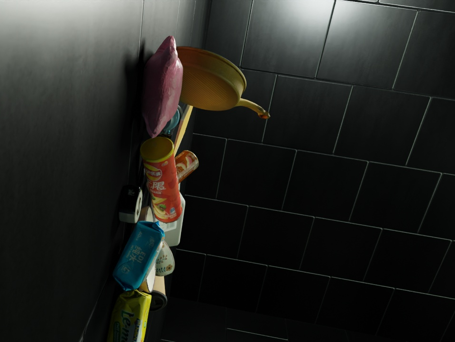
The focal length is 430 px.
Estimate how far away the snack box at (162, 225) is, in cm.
124.6
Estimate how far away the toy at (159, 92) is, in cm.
81.3
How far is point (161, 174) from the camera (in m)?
0.931
